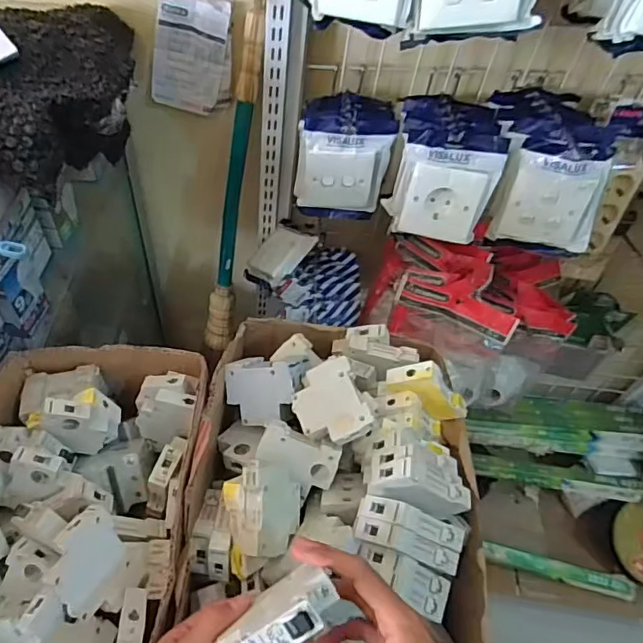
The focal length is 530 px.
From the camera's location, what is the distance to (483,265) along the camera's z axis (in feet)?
2.997

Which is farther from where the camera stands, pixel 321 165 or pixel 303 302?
pixel 303 302

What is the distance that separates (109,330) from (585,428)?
1129mm

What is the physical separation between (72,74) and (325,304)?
501mm

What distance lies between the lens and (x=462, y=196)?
2.290 ft

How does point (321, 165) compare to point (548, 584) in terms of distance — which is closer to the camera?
point (321, 165)

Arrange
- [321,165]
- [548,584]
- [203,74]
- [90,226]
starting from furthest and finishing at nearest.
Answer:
[548,584], [90,226], [203,74], [321,165]

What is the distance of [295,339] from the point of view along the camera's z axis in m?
0.586

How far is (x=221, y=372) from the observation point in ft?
1.761

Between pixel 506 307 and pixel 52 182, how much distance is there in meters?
0.719

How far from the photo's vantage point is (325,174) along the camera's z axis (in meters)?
0.728

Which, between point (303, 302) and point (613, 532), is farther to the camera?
point (613, 532)

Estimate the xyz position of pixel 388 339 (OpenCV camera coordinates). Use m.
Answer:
(0.066, 0.022, 0.602)

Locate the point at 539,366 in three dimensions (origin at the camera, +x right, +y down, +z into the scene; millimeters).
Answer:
(364, 84, 993)

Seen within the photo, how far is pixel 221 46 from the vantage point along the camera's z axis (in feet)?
2.557

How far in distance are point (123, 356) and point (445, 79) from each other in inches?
23.87

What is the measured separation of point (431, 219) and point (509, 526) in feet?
3.408

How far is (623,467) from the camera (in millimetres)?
1413

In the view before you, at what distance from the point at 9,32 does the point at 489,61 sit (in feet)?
2.053

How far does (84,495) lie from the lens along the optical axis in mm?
432

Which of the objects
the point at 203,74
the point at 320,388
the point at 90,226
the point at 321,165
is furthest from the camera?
the point at 90,226

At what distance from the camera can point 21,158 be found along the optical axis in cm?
47.8

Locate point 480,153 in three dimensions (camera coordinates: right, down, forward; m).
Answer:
(0.178, -0.197, 0.683)
